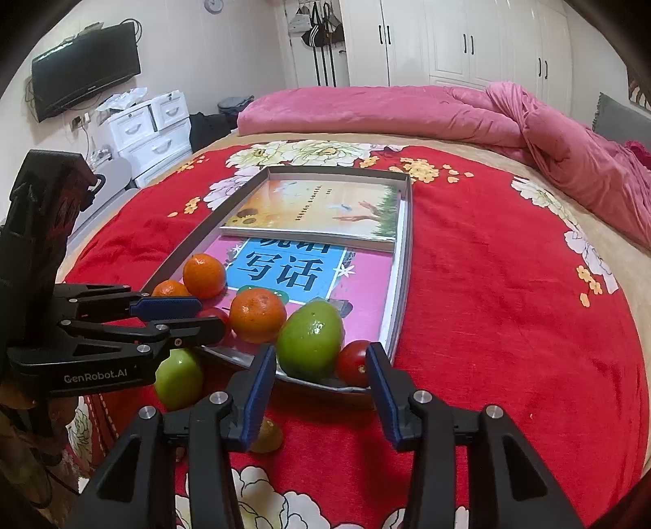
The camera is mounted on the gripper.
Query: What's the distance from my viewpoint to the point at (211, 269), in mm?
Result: It's roughly 202 mm from the lens.
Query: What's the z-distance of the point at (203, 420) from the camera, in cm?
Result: The camera is 6.2 cm from the point at (203, 420).
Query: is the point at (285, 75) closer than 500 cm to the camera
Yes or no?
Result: yes
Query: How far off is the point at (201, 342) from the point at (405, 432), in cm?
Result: About 13.1 cm, straight-line.
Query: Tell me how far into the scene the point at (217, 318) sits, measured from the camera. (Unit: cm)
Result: Estimated at 15.2 cm.
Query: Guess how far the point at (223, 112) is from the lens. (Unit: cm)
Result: 170.9 cm.
